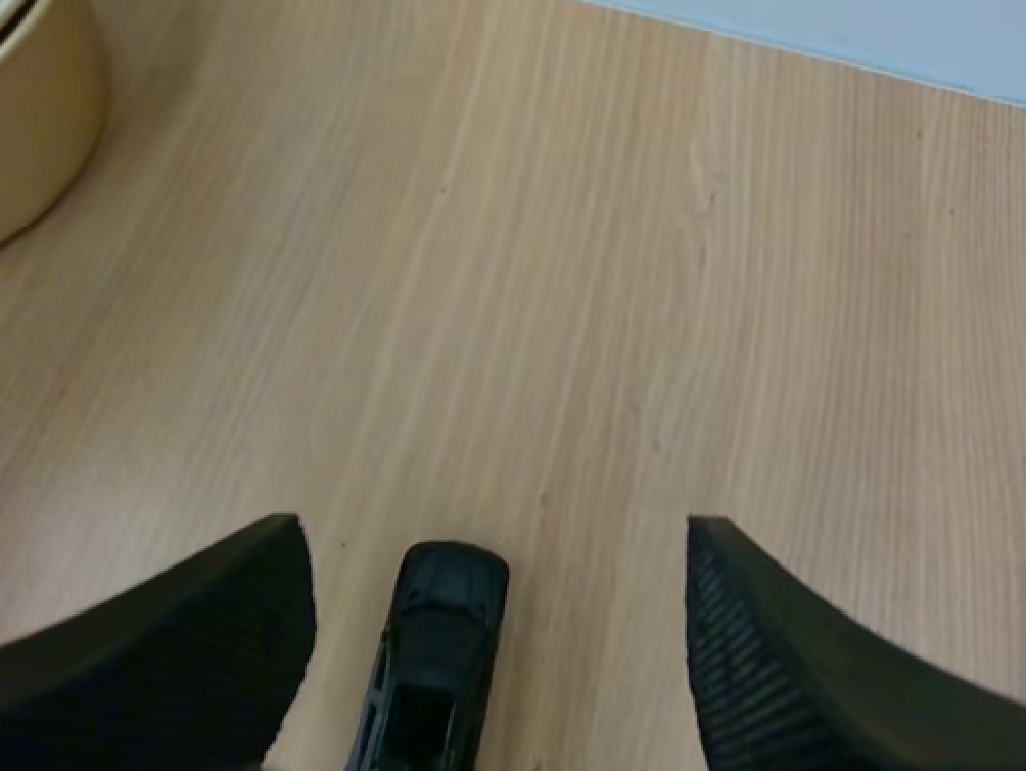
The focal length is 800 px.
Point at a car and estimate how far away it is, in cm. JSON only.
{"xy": [428, 673], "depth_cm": 17.5}
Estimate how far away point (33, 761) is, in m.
0.07
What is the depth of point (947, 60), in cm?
28.9
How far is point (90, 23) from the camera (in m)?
0.23
